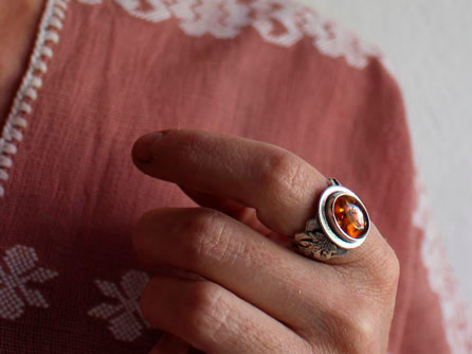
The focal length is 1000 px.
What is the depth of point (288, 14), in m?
0.386
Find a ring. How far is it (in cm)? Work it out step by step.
Location: (333, 224)
Endpoints: (309, 255), (357, 195)
Size in the image = √((357 − 309)² + (255 − 195)²) = 77 px
Actual size ≈ 2.2 cm
Depth = focal length × actual size ÷ size in the image = 1000 × 2.2 ÷ 77 = 28.6 cm
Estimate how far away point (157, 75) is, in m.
0.348
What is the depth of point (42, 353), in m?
0.306
